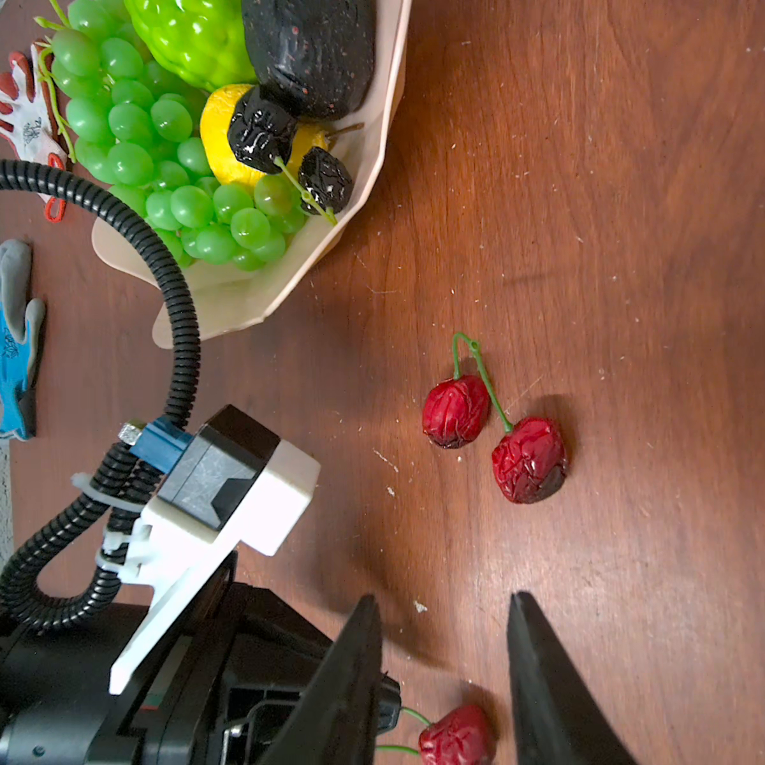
Q1. Compute the depth of the dark avocado near column 310, row 41 in camera coordinates. Report lengths in cm. Number only.
A1. 17.6

Q2. What planar move lines the claw up with the yellow fruit near column 237, row 173, no forward motion? Report lengths in cm. Number only. Count right and up as positive.
A2. (-10.1, 7.5)

Q3. Work out whether, in its camera frame, the gripper shifts up or down to point straight at the dark avocado near column 310, row 41.
A3. up

Q4. Forward distance along the approach axis, fingertips to the yellow fruit near column 237, row 173? Report lengths in cm. Number only.
A4. 17.1

Q5. Give the lateral move that would center the gripper on the dark avocado near column 310, row 41. Report lengths in cm. Number only. Count right as positive.
A5. -5.3

